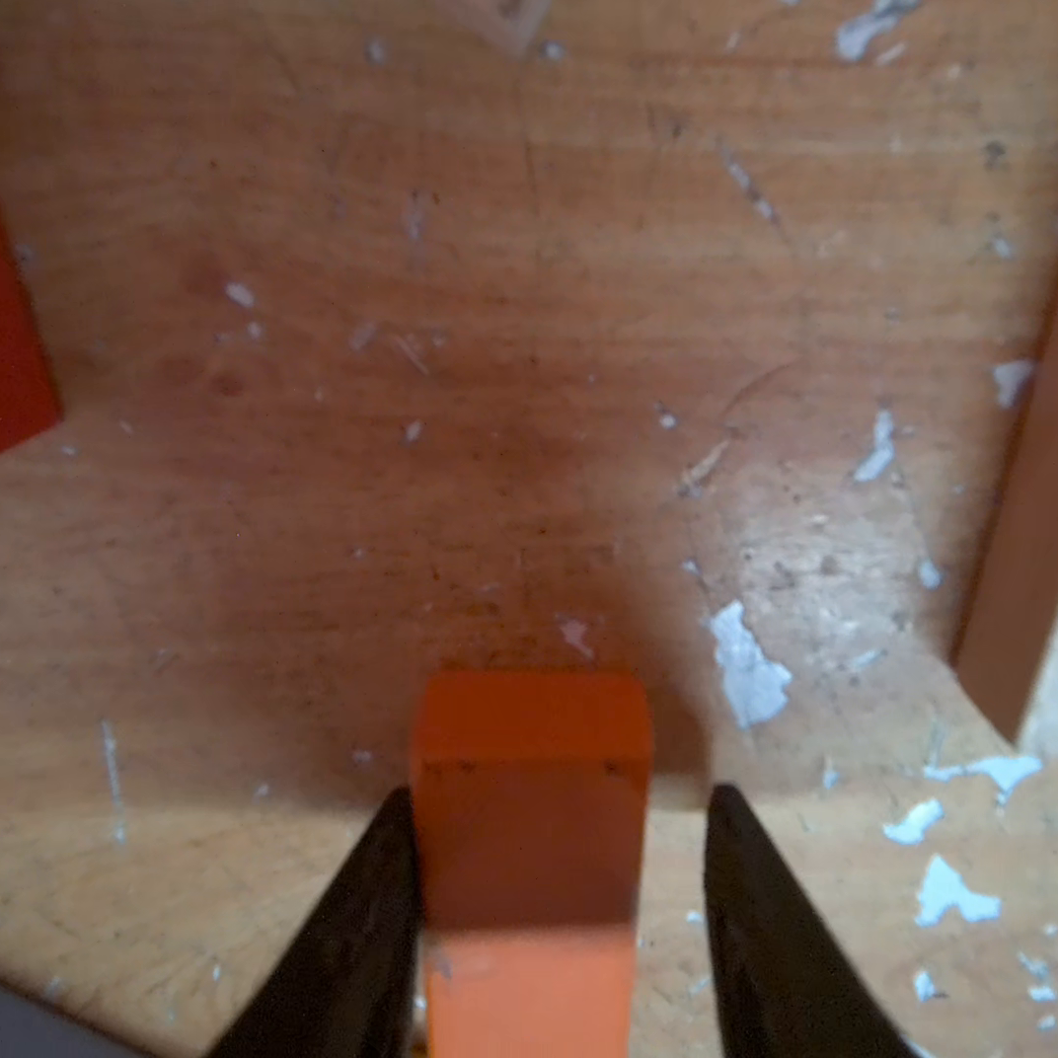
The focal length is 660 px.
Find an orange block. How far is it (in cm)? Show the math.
Position in the image: (528, 743)
Endpoints: (420, 864), (640, 864)
Size in the image = 640 - 420 = 220 px
True size ≈ 2.7 cm
Distance from the camera = focal length · true size / size in the image = 660 · 2.7 / 220 = 8.1 cm
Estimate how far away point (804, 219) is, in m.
0.07
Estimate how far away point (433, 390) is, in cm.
7.9
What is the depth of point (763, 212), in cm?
7.4
